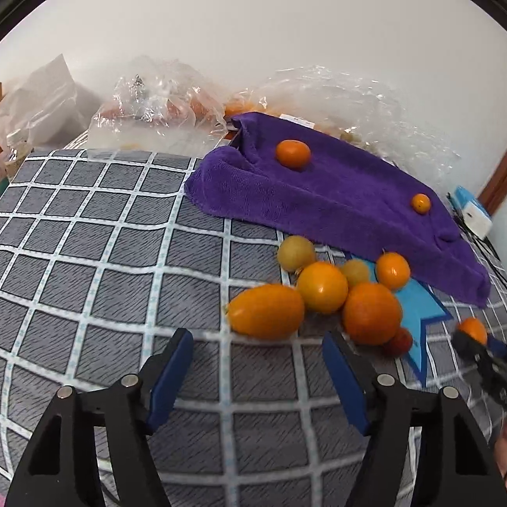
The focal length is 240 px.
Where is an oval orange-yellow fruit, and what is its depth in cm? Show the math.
Location: (267, 311)
Edges: (226, 312), (304, 312)
Span in the image = 304 - 226 = 78 px
Real span ≈ 4.2 cm
Distance from the camera = focal length × real span / span in the image = 240 × 4.2 / 78 = 12.9 cm
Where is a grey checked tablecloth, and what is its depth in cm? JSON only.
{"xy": [79, 249], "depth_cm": 13.2}
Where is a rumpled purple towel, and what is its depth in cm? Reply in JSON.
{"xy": [340, 194], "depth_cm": 25.2}
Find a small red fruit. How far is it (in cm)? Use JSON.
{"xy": [398, 340], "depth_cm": 13.5}
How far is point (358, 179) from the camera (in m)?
0.300
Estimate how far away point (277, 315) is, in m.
0.121
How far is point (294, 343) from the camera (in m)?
0.135
